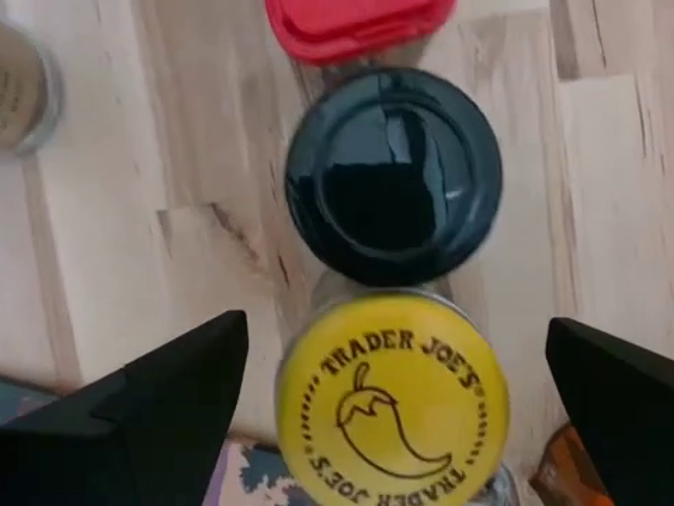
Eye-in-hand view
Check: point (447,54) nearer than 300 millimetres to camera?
yes
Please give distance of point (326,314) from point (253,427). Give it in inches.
5.1 inches
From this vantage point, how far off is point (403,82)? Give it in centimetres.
8.9 centimetres
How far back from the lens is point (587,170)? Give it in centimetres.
19.2 centimetres
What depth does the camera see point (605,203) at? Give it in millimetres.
193 millimetres
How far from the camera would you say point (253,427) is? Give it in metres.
0.202 metres
